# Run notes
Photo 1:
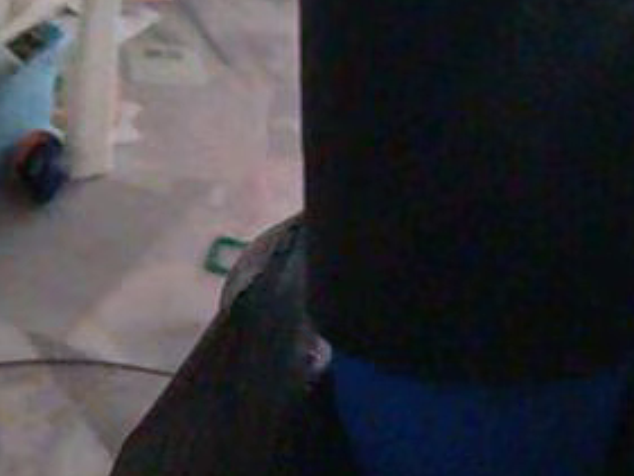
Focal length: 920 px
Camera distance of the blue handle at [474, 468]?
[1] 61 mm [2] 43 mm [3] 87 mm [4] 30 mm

1

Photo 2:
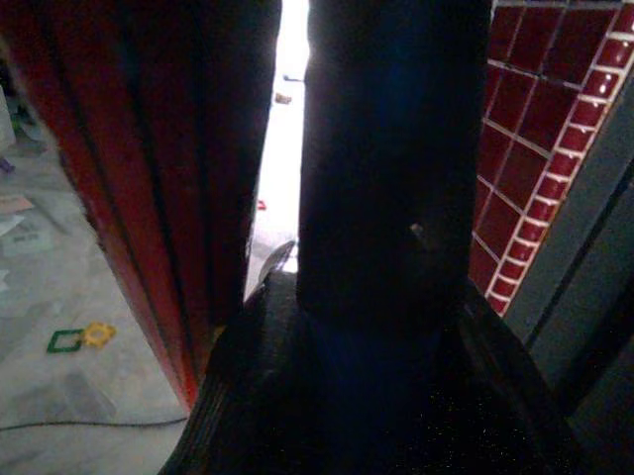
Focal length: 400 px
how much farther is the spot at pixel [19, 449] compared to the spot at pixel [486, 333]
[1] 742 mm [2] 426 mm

1

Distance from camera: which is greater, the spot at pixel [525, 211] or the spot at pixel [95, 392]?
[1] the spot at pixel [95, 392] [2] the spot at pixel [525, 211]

1

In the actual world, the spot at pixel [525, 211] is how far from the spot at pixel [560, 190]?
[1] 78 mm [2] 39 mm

2

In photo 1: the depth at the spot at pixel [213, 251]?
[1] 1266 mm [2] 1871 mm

1

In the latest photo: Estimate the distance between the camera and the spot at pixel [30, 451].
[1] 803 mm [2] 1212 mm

1

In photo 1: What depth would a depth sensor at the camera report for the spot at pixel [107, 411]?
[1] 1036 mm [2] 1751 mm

1

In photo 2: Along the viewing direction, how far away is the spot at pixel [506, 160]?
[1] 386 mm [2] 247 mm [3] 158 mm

1

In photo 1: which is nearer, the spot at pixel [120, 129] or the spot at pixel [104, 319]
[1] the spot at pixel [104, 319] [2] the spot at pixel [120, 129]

1

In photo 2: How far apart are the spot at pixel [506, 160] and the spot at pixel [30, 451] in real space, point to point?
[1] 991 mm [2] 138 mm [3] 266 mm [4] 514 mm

1

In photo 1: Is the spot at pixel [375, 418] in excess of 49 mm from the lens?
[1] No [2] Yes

2

